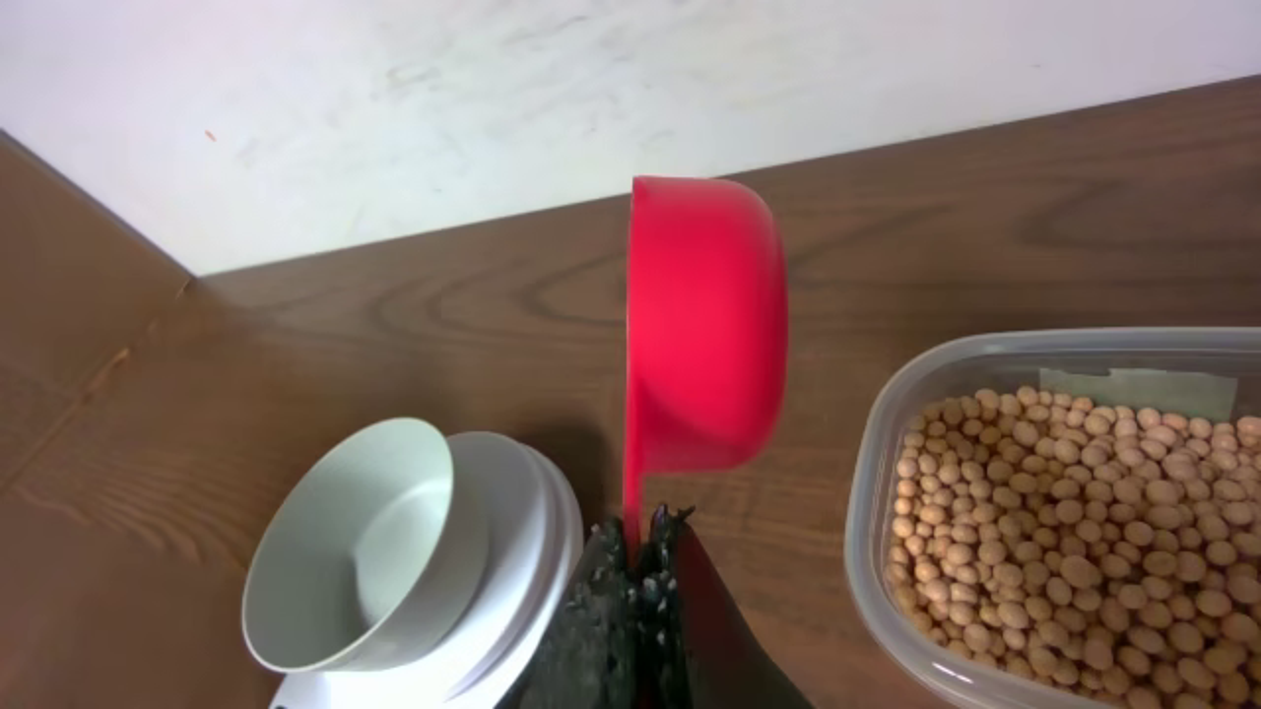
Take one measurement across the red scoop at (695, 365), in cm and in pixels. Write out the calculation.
Actual size: about 2.5 cm
Opposite edges: (627, 364), (783, 367)
Size in the image = sqrt((783 - 627)^2 + (367 - 364)^2) = 156 px
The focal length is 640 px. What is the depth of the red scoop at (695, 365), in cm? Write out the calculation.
Distance from the camera = focal length * actual size / size in the image = 640 * 2.5 / 156 = 10.3 cm
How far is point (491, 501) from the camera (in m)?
0.318
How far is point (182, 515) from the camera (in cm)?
53.1
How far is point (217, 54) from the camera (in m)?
0.542
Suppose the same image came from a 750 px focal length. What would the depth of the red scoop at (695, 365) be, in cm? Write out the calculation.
Distance from the camera = focal length * actual size / size in the image = 750 * 2.5 / 156 = 12.0 cm
